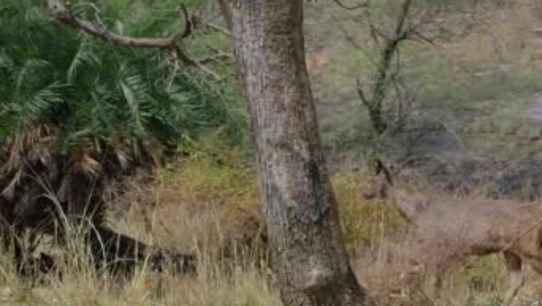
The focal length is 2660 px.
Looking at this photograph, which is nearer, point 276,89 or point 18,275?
point 276,89

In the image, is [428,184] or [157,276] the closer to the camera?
[157,276]

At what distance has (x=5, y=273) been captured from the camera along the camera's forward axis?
21.5 m

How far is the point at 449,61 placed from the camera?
38.4m

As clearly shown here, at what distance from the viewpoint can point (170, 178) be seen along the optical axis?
24028mm

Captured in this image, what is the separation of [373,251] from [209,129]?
7.02 ft

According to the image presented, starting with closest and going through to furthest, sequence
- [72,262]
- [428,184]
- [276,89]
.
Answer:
[276,89]
[72,262]
[428,184]

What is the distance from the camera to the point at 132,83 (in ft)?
76.1

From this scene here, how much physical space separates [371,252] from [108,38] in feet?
27.1

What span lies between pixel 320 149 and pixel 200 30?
479 inches

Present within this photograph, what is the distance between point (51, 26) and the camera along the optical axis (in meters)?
23.3

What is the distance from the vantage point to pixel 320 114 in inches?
1397

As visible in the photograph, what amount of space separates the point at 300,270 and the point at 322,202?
354 millimetres

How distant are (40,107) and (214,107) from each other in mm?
2467

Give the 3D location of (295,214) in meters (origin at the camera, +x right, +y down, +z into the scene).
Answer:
(0.12, 0.30, 12.86)

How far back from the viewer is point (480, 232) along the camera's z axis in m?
21.6

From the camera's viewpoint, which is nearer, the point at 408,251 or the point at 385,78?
the point at 408,251

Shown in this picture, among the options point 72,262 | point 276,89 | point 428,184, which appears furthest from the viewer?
point 428,184

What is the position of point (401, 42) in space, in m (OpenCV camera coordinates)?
(1.73, -1.47, 35.29)

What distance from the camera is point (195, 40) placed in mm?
25936

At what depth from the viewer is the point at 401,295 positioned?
69.3ft

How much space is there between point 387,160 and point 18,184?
33.1 feet

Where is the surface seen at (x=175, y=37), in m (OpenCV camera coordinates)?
(-0.52, -0.63, 14.44)
